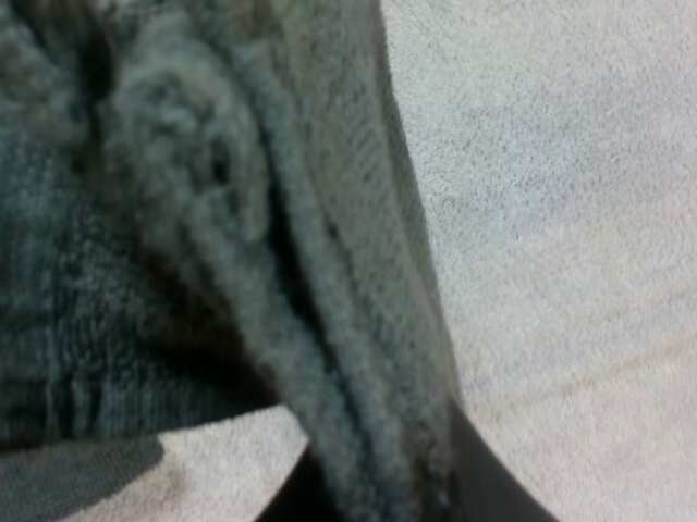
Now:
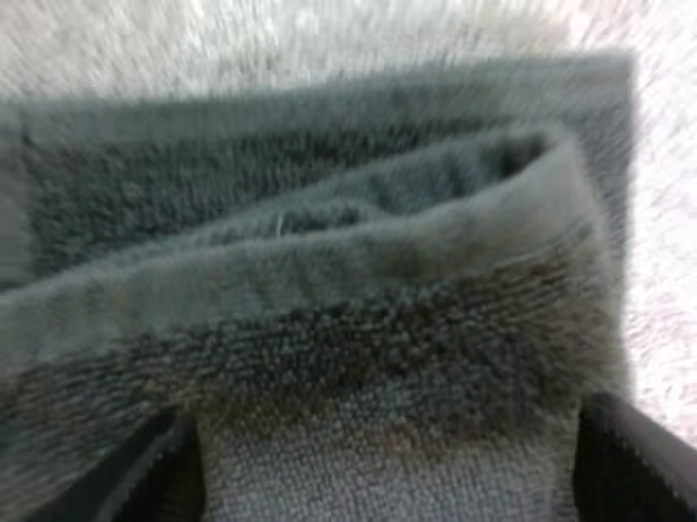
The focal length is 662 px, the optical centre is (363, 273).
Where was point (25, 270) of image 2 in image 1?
out of view
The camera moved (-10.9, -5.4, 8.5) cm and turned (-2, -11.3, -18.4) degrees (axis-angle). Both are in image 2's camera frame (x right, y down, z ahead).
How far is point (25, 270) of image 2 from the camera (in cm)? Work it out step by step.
Match in image 1: out of view, so can't triangulate
Depth by eye ≈ 12.6 cm
